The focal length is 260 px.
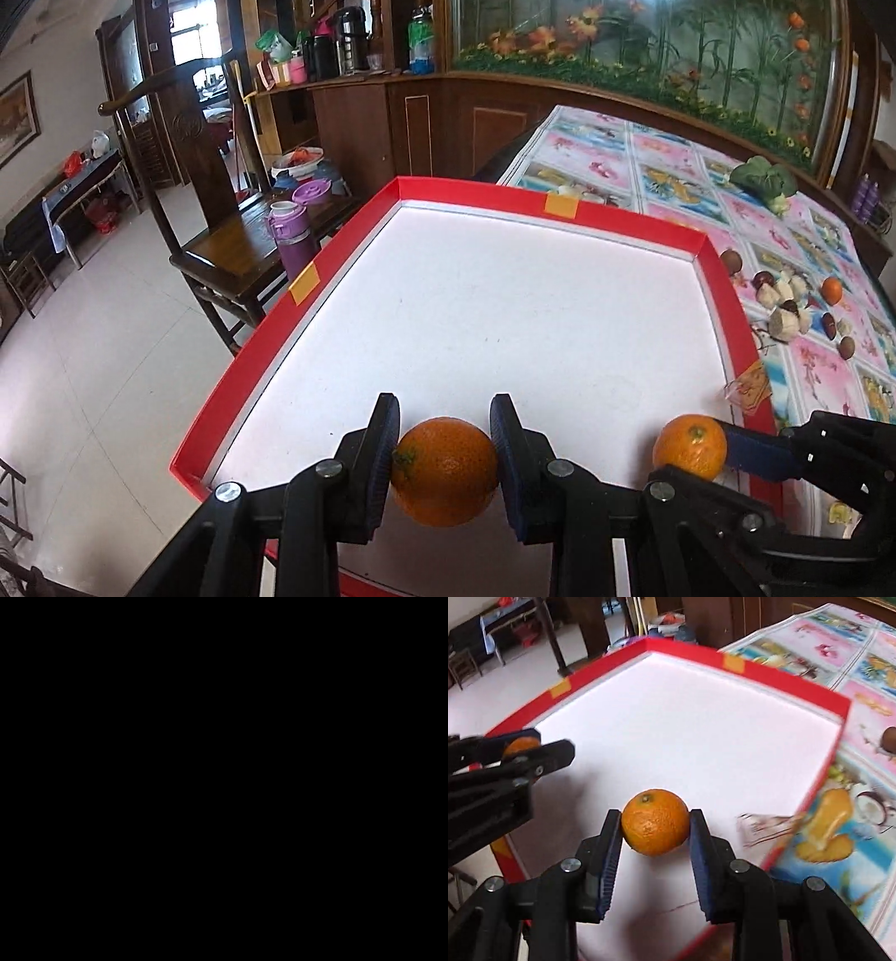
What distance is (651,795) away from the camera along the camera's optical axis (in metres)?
0.12

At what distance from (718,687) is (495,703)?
246.2cm

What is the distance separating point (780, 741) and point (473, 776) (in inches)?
7.92

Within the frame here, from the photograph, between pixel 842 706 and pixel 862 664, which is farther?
pixel 862 664

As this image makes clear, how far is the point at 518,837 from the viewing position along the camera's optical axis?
159 mm

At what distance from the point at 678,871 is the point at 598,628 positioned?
42.94 inches

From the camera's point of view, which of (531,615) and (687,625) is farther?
(531,615)

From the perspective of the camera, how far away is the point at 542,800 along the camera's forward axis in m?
0.18

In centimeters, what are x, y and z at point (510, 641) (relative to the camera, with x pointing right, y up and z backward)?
(-240.5, 201.3, -288.6)

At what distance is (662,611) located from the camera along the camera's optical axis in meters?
1.77

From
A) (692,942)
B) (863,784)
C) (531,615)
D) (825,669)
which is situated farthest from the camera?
(531,615)

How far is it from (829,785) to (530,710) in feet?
0.95

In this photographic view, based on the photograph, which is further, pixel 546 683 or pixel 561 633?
pixel 561 633

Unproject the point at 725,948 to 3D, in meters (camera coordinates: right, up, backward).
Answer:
(0.029, -0.090, -0.113)

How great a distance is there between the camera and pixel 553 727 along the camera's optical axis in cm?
23.7

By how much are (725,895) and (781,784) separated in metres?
0.11

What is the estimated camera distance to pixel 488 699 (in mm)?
2033

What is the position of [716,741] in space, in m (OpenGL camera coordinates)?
(0.034, 0.028, -0.194)

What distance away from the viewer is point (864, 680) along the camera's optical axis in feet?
0.83

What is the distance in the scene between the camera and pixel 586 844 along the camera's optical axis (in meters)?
0.09

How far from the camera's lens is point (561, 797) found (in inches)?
6.99

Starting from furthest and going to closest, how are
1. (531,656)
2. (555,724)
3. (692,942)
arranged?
(531,656) → (555,724) → (692,942)

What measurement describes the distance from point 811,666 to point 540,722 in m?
0.34
